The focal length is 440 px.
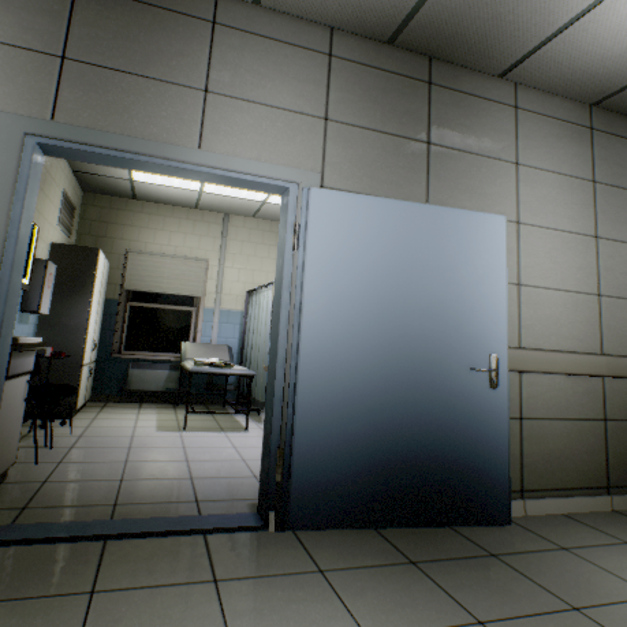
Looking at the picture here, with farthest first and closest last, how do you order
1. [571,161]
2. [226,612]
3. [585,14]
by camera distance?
[571,161] → [585,14] → [226,612]

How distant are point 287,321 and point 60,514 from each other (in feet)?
5.63

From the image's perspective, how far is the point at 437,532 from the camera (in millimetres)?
2805

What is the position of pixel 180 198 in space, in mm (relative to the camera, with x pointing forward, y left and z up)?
(6918, 2168, 1890)

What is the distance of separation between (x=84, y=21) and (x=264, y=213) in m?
5.11

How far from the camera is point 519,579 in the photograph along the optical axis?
2.30m

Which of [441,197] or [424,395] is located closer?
[424,395]

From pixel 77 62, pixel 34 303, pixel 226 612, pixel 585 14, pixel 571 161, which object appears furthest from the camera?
pixel 34 303

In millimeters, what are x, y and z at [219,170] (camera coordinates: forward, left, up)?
(2625, 588, 898)

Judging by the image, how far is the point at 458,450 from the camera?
2.87 m

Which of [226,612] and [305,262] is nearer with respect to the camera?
[226,612]

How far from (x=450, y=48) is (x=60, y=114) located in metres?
2.69

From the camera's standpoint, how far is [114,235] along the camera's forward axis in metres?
7.01

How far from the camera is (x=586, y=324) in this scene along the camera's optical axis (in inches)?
140

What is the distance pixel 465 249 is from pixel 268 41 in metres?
1.94

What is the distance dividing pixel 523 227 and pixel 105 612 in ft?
11.3

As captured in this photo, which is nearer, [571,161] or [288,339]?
[288,339]

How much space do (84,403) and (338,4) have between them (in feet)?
18.2

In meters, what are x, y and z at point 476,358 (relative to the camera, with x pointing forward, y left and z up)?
(2.94, -1.06, -0.28)

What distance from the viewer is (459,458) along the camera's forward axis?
113 inches

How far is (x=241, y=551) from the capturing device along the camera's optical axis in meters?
2.35

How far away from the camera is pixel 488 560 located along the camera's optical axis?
2475mm

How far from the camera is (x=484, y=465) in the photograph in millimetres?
2906
